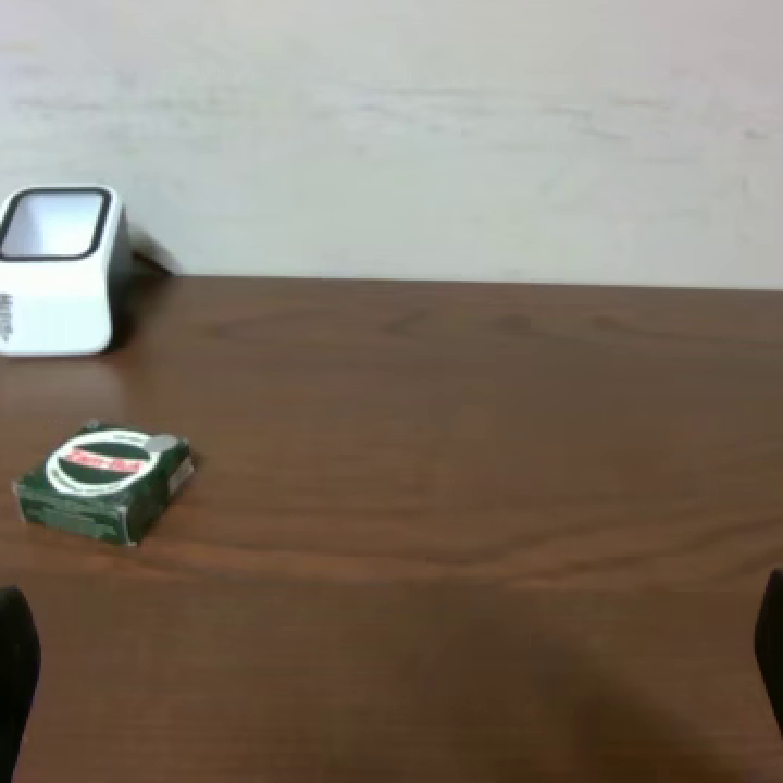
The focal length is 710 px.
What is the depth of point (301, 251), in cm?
60.4
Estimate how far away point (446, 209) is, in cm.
58.3
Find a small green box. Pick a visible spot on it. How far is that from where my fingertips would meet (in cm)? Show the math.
Where the fingertips would meet: pixel (383, 647), depth ≈ 9.5 cm
Small green box: pixel (103, 486), depth ≈ 33.1 cm
Ahead = object depth − fingertip depth = 33.1 − 9.5 = 23.6 cm
Right of the fingertips ≈ -13.2 cm
Down from the fingertips ≈ 1.1 cm
Total distance = √(ahead² + right² + down²) = √(23.6² + (-13.2)² + 1.1²) = 27.1 cm
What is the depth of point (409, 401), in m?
0.446
